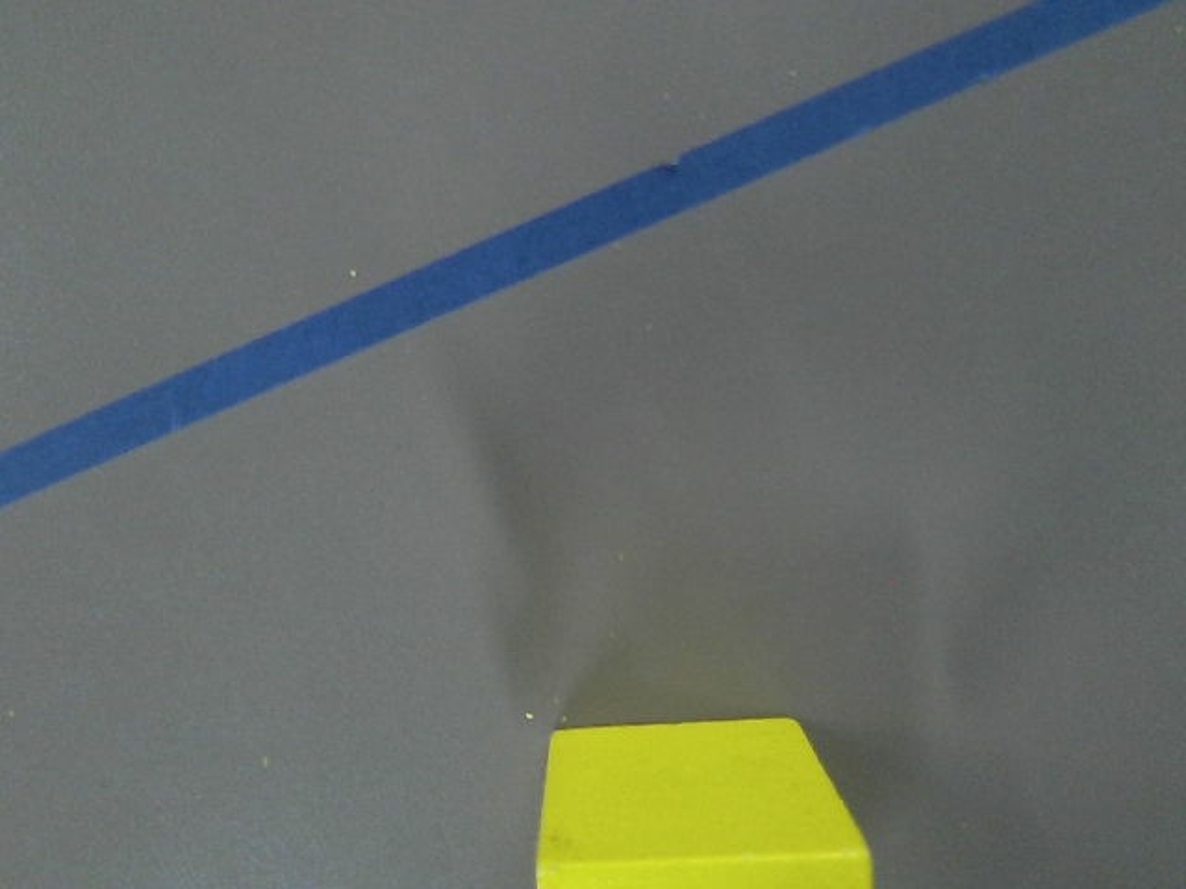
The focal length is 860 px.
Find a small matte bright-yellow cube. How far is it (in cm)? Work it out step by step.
Location: (686, 804)
Opposite edges: (543, 803), (842, 803)
Apparent span = 842 - 543 = 299 px
True span: about 5.0 cm
Distance from the camera = focal length * true span / apparent span = 860 * 5.0 / 299 = 14.4 cm
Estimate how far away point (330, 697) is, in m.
0.176
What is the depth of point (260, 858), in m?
0.180
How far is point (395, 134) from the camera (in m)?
0.163
